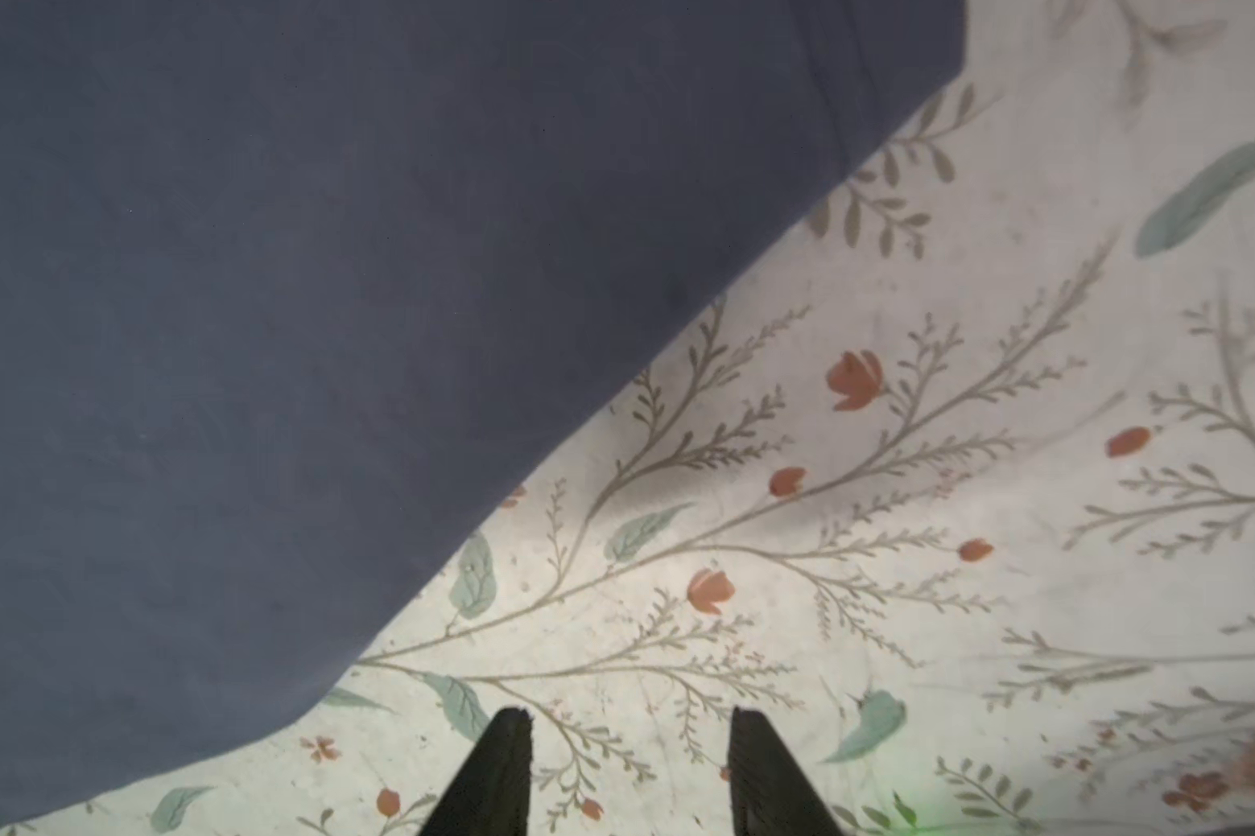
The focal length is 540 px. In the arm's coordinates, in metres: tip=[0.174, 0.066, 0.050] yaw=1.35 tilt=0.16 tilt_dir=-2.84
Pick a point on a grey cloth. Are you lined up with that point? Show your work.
Grey cloth: at (290, 233)
Spot straight below the gripper: (638, 593)
Error right in the picture ≈ -0.070 m
Error up in the picture ≈ 0.079 m
Picture right, in the arm's axes = (cos(yaw), sin(yaw)) = (cos(1.35), sin(1.35)) = (0.219, 0.976)
Picture up, in the arm's axes = (-sin(yaw), cos(yaw)) = (-0.976, 0.219)
Move = error right × picture right + error up × picture up = -0.070 × (0.219, 0.976) + 0.079 × (-0.976, 0.219) = (-0.092, -0.051) m
Goal = tip + move = (0.174, 0.066) + (-0.092, -0.051) = (0.082, 0.015) m
Distance to move = √((-0.092)² + (-0.051)²) = 0.105 m
Lined up (within 0.02 m)? 0.105 ≥ 0.02, so no
